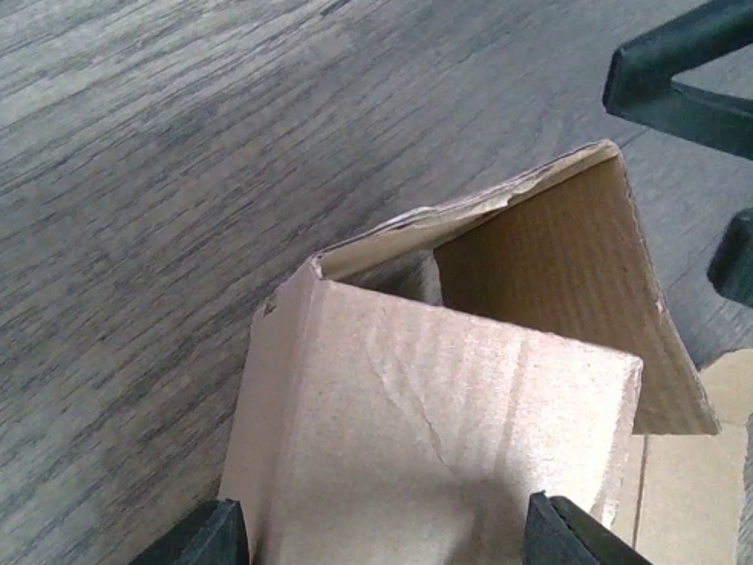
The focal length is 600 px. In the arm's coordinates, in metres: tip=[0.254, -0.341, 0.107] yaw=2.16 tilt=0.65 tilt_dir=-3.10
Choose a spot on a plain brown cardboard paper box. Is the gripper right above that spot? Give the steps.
Plain brown cardboard paper box: at (401, 424)
Going straight down, the gripper lands at: (386, 533)
Gap right in the picture ≈ 0.000 m
Gap up in the picture ≈ 0.018 m
Picture right, in the arm's axes = (cos(yaw), sin(yaw)) = (cos(2.16), sin(2.16)) = (-0.556, 0.831)
Picture up, in the arm's axes = (-sin(yaw), cos(yaw)) = (-0.831, -0.556)
Move = gap right · picture right + gap up · picture up = 0.000 · (-0.556, 0.831) + 0.018 · (-0.831, -0.556) = (-0.015, -0.010) m
Goal = tip + move = (0.254, -0.341) + (-0.015, -0.010) = (0.239, -0.351) m
Length of the move = √((-0.015)² + (-0.010)²) = 0.018 m
Lined up (within 0.02 m)? 0.018 < 0.02, so yes
